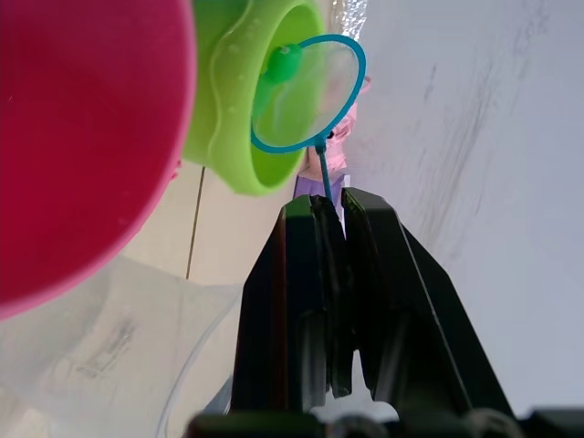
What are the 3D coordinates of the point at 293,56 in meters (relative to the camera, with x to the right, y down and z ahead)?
(0.000, -0.091, 0.205)

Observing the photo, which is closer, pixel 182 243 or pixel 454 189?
pixel 182 243

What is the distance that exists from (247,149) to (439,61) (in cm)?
55.5

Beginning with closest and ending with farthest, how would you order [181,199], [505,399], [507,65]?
[505,399] < [181,199] < [507,65]

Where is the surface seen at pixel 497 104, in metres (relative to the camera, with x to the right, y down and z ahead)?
(0.342, -0.185, 0.593)

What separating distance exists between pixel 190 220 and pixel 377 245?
24.9 centimetres

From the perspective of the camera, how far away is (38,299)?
84mm

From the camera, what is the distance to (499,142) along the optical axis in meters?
0.601

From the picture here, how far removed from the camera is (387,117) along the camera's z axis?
2.134 ft

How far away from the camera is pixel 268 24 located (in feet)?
0.513

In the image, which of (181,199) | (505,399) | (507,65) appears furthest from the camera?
(507,65)

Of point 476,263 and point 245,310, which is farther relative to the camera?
point 476,263

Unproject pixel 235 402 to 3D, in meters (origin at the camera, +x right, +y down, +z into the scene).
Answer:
(-0.010, 0.032, 0.061)

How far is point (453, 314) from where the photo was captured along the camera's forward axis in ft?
0.198

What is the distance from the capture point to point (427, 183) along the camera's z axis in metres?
0.647

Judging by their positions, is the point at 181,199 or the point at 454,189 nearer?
the point at 181,199

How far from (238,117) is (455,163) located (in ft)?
1.813

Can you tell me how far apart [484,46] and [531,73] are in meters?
0.086

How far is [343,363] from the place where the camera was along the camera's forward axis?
6.8 centimetres

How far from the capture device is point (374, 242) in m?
0.066

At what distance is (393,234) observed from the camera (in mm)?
68

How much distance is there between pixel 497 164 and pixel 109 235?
2.136ft

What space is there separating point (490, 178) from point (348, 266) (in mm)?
641
